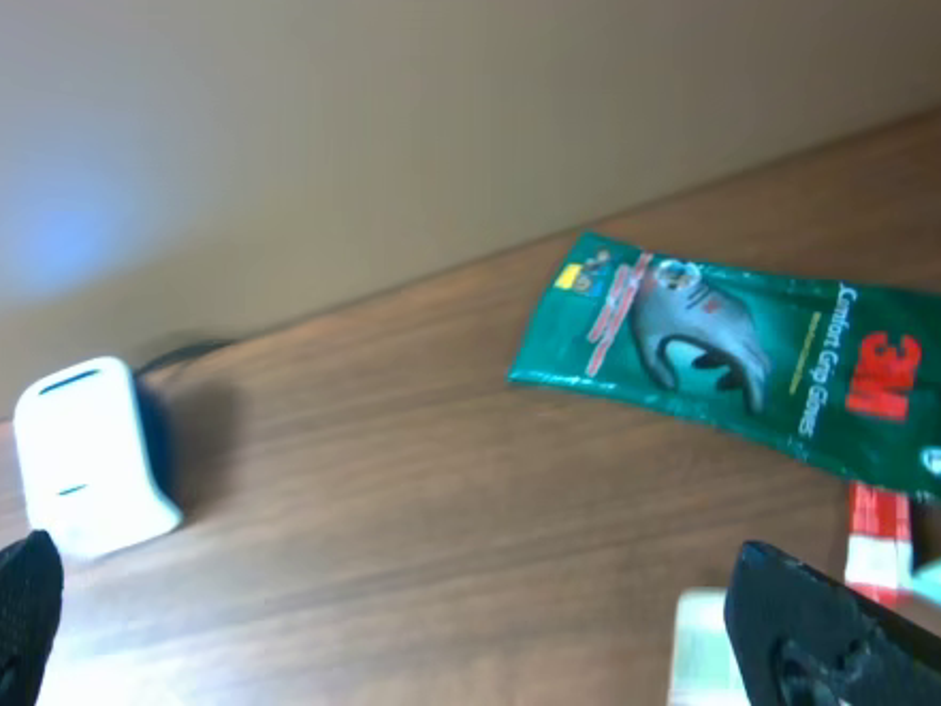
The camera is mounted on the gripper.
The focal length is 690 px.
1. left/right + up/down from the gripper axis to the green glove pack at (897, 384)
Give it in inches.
right 11.4 in, then down 5.0 in
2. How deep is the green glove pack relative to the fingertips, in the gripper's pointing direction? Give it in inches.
10.9 in
